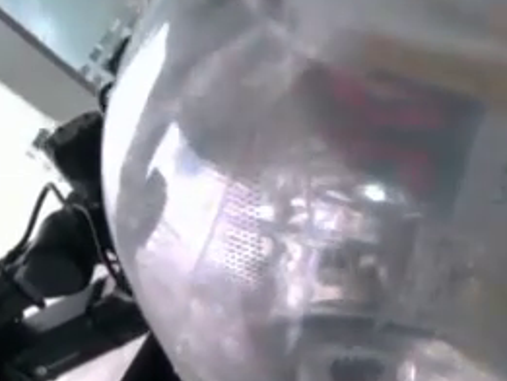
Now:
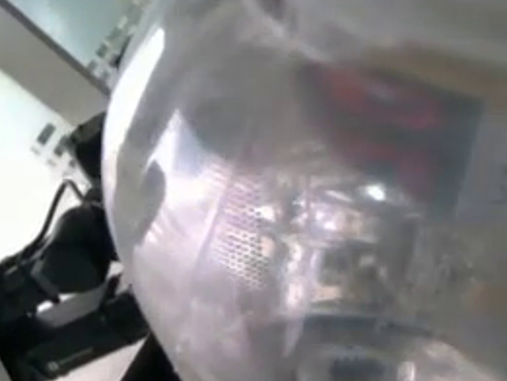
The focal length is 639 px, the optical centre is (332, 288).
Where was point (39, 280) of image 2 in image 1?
[23, 286]
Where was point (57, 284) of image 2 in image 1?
[41, 289]
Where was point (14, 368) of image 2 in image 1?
[2, 374]
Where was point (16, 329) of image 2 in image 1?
[3, 335]
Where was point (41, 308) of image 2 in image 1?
[27, 313]
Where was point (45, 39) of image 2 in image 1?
[37, 44]
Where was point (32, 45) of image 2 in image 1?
[24, 50]
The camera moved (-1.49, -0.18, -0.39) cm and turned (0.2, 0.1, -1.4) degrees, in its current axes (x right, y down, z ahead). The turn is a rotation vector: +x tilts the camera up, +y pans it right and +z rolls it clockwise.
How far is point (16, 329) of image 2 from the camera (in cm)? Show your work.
Same point in image 1: (3, 335)
Lens distortion: small
Corrected for the turn = (3, 335) rotated by (-0.2, -0.1, 1.4) degrees = (0, 329)
Parallax in x = 0 − 16 = -16 px
Pixels from centre = 0 − 332 = -332 px
Depth = (focal length × move right − pixels from centre × move ahead) ÷ parallax = (639 × (-1.49) − (-332) × (-0.39)) ÷ (-16) = (-952.11 − 129.48) ÷ (-16) = -1081.59 ÷ (-16) = 67.6 cm
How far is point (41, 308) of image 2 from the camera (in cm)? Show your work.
Same point in image 1: (27, 313)
Lens distortion: small
Corrected for the turn = (27, 313) rotated by (-0.2, -0.1, 1.4) degrees = (25, 308)
Parallax in x = 25 − 41 = -16 px
Pixels from centre = 25 − 332 = -307 px
Depth = (focal length × move right − pixels from centre × move ahead) ÷ parallax = (639 × (-1.49) − (-307) × (-0.39)) ÷ (-16) = (-952.11 − 119.73) ÷ (-16) = -1071.84 ÷ (-16) = 67.0 cm
